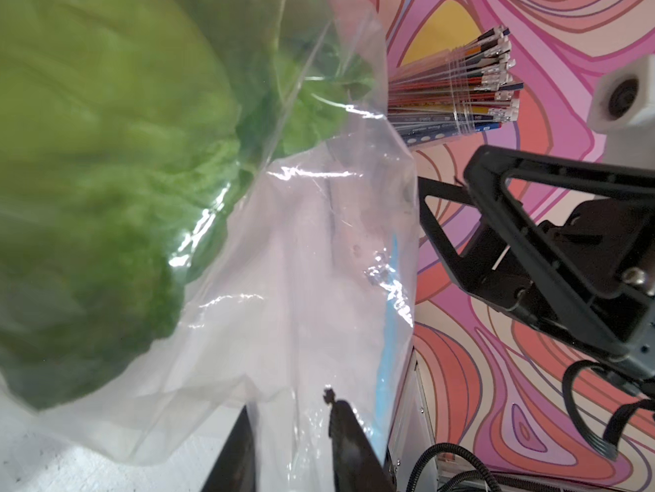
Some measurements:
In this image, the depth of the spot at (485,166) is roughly 6 inches.
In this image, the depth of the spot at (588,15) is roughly 15 inches.
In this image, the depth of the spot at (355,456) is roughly 3 inches.
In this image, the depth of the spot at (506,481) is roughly 25 inches.
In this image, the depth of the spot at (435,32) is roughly 17 inches.
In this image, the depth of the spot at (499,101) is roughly 12 inches.
